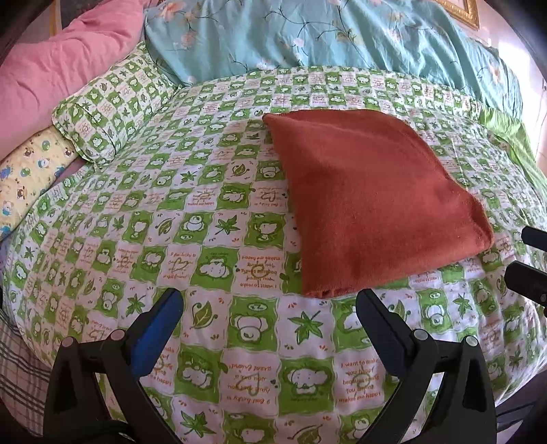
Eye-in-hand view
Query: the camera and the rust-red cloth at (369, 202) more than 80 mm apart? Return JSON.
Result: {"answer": true}
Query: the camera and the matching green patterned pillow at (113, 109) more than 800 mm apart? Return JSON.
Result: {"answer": false}
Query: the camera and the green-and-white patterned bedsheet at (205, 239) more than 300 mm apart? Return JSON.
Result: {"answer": false}
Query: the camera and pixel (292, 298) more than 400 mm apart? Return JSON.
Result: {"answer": false}
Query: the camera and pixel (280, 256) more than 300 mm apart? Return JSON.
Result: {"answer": false}
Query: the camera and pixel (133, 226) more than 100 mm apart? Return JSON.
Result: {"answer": true}
